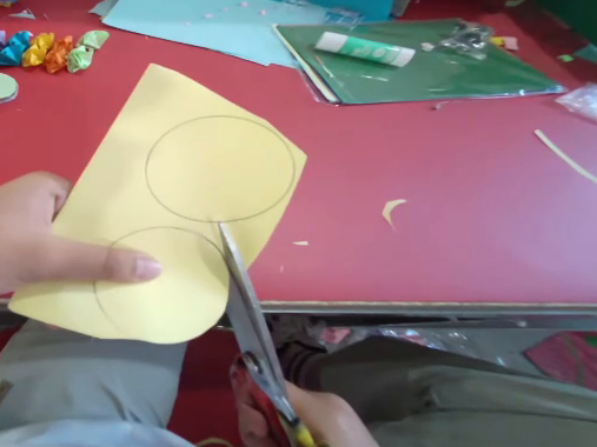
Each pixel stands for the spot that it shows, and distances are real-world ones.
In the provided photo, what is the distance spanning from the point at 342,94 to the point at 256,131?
37.5 centimetres

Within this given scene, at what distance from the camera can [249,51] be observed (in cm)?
48.5

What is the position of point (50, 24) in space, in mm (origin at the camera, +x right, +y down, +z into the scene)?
(-309, -361, 385)

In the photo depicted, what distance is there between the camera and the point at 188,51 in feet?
1.480

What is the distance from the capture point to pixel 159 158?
15.1cm

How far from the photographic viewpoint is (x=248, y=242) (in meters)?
0.185

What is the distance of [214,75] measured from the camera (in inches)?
17.48

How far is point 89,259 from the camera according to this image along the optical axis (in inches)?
5.28

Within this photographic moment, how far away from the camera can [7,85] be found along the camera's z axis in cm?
30.3

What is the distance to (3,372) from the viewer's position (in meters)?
0.357

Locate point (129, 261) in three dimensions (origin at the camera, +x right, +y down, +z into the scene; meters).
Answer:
(-0.064, 0.024, 0.150)

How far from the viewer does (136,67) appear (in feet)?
1.360

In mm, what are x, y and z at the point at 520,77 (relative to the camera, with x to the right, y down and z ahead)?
(269, -257, 621)

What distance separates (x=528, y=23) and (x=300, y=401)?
809 millimetres
